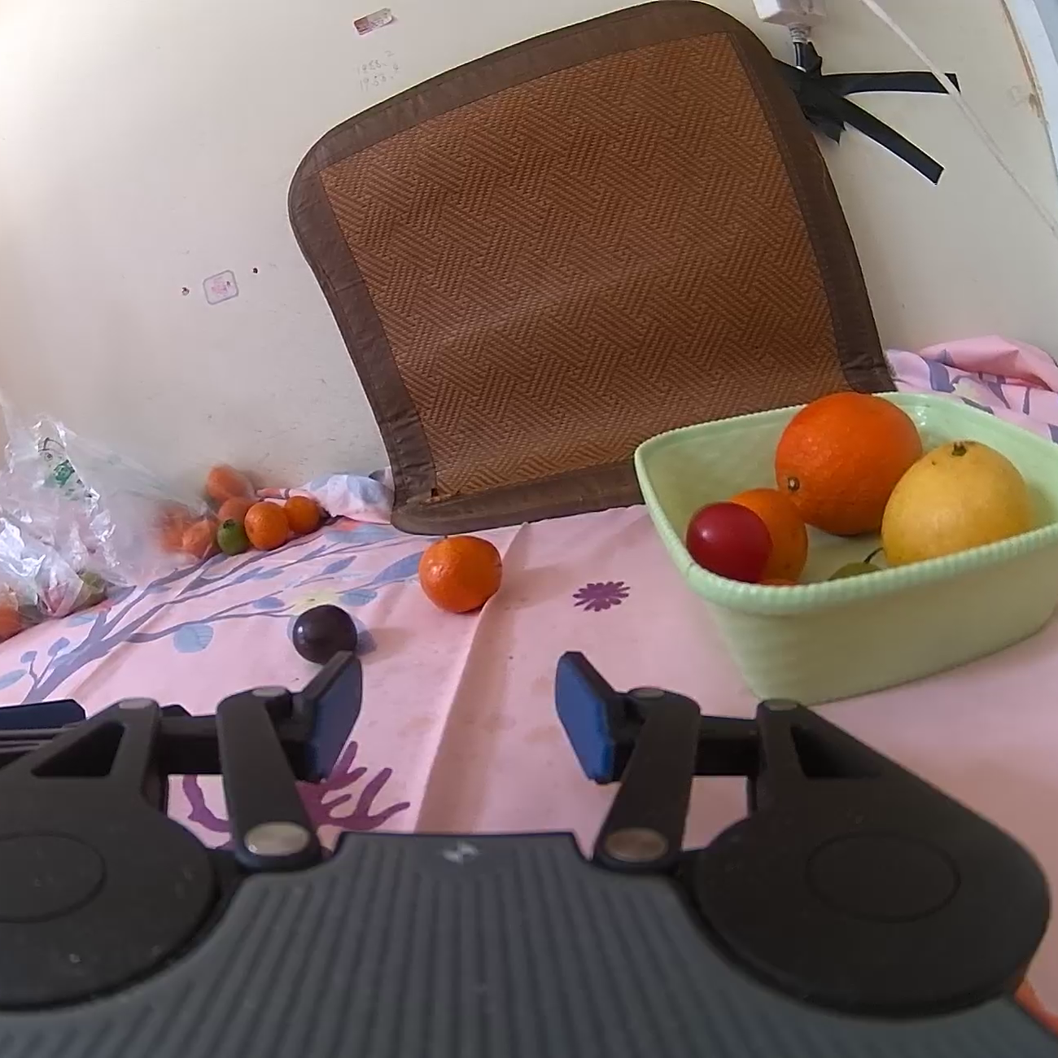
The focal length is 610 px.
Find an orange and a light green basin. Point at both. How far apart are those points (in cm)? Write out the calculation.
Orange: at (461, 571), depth ≈ 27.2 cm
Light green basin: at (901, 602), depth ≈ 12.9 cm
Gap in the image plane ≈ 11.6 cm
Depth gap = 27.2 − 12.9 = 14.3 cm
Distance = √(gap in the image plane² + depth gap²) = √(11.6² + 14.3²) = 18.4 cm
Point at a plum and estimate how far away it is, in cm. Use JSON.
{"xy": [324, 633], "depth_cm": 26.2}
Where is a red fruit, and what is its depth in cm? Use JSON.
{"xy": [727, 539], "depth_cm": 18.1}
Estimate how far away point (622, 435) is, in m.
0.418
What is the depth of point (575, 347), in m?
0.411
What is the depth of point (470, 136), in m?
0.364
